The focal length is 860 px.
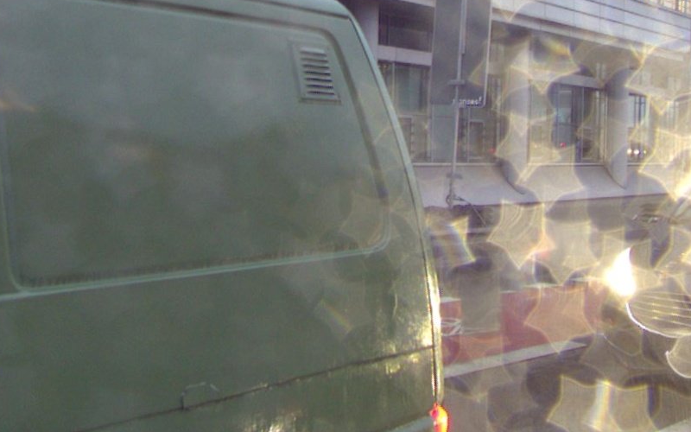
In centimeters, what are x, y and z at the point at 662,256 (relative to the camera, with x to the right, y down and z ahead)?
(196, 23, 560)

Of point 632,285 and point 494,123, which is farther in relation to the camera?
point 494,123

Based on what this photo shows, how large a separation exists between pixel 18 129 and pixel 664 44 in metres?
27.8

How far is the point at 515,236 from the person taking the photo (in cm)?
1566

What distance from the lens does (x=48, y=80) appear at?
136 cm

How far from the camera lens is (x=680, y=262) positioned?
217 inches

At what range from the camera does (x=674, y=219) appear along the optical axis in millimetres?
6351

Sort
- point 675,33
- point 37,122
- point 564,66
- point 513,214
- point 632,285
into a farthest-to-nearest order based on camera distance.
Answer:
point 675,33 > point 564,66 > point 513,214 > point 632,285 > point 37,122

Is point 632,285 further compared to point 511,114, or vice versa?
point 511,114

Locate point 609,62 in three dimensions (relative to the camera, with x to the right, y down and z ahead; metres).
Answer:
(7.96, -4.53, 26.67)

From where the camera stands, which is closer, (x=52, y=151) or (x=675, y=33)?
(x=52, y=151)

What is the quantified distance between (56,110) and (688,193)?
580 centimetres

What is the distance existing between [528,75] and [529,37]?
91cm

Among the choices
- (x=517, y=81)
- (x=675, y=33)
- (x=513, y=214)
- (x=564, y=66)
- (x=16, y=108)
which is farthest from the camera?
(x=675, y=33)

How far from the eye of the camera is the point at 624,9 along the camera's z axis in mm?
24326

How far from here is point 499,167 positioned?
2184cm

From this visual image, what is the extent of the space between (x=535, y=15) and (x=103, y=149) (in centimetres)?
2063

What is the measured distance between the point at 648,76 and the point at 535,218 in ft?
40.5

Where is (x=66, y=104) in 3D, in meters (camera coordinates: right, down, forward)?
(-0.46, -0.18, 1.36)

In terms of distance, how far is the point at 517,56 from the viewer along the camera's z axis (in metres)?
21.5

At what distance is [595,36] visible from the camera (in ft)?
76.5

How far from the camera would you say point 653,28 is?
25.7 m

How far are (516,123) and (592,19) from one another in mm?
3827
